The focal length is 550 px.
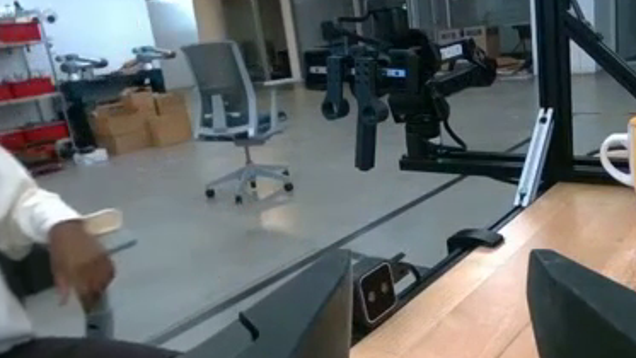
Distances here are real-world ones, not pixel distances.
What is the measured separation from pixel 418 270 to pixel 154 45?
17.550 feet

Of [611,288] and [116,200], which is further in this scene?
[116,200]

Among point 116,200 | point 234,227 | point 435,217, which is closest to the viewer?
point 435,217

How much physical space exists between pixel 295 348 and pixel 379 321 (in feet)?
1.409

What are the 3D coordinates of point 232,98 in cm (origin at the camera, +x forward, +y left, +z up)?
(350.2, 51.6, 50.3)

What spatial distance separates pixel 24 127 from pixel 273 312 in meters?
5.689

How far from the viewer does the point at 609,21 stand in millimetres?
4636

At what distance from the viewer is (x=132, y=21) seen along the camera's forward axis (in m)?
5.394

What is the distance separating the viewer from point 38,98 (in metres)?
5.147

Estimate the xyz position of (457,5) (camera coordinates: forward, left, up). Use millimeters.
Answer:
(5111, -1336, 1650)

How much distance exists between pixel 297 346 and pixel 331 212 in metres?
3.197

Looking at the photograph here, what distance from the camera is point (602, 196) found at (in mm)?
682

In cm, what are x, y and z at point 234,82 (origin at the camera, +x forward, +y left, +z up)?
(348.4, 50.4, 59.5)

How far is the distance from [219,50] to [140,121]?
7.020 feet

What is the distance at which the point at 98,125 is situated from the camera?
529.7cm

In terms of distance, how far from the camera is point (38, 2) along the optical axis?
16.909ft

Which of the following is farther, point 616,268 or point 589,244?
point 589,244

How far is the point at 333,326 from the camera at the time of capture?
84mm

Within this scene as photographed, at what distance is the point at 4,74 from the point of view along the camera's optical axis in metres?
5.116

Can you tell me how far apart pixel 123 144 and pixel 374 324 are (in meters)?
5.242

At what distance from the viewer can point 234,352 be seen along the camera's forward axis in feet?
0.217

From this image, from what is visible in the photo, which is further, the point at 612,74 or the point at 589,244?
the point at 612,74

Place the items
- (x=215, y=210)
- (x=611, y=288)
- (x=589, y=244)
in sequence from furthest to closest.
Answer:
(x=215, y=210) > (x=589, y=244) > (x=611, y=288)
